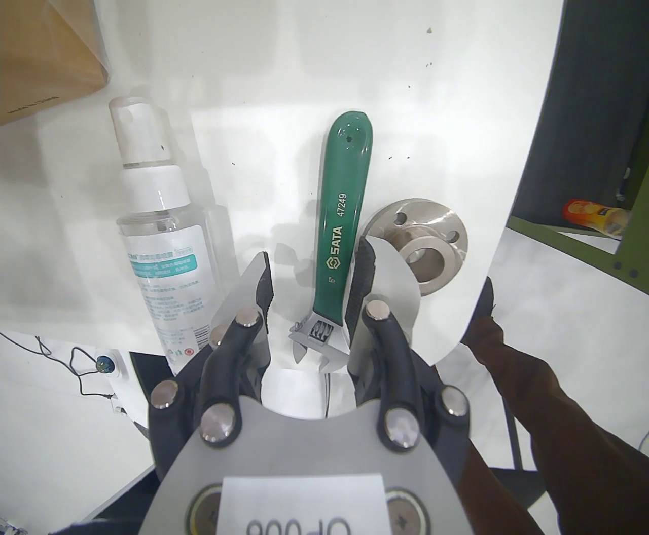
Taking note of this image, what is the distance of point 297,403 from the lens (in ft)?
1.924

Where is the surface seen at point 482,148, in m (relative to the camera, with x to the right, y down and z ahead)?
(0.080, -0.051, 0.113)

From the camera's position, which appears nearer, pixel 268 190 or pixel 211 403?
pixel 211 403

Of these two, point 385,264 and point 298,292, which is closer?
point 385,264

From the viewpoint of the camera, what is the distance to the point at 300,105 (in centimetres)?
11.2

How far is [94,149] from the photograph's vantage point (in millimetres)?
126

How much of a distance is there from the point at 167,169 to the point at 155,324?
77 mm

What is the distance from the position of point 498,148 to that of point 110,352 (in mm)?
741

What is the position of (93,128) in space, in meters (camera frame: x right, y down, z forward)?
(-0.119, -0.068, 0.122)

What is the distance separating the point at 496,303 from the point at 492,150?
95.4 centimetres

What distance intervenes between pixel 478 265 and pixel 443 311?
3.5 cm

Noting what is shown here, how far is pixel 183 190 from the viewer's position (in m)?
0.114

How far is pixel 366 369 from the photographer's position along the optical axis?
0.269 feet

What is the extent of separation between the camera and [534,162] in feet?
1.763

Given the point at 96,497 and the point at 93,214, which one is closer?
the point at 93,214

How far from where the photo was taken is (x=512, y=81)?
3.98 inches

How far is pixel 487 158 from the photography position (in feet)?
0.374

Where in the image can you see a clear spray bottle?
[161,238]

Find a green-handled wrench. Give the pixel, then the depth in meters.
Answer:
(339, 223), 0.124 meters

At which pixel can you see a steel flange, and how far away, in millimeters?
(424, 242), 110 millimeters
